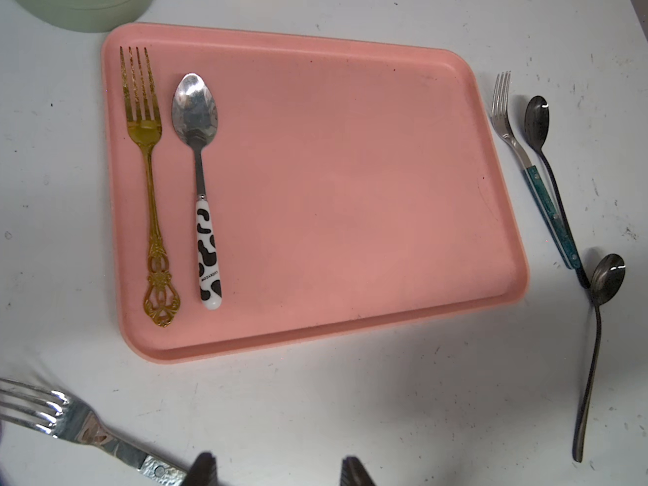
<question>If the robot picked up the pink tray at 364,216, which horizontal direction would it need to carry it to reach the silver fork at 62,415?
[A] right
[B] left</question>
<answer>[B] left</answer>
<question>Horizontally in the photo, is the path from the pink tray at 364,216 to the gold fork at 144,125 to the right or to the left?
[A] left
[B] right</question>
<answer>[A] left</answer>
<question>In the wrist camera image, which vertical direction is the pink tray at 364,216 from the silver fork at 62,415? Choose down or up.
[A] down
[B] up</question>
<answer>[B] up</answer>
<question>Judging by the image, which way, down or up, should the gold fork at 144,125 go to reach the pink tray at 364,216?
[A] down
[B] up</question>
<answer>[A] down</answer>
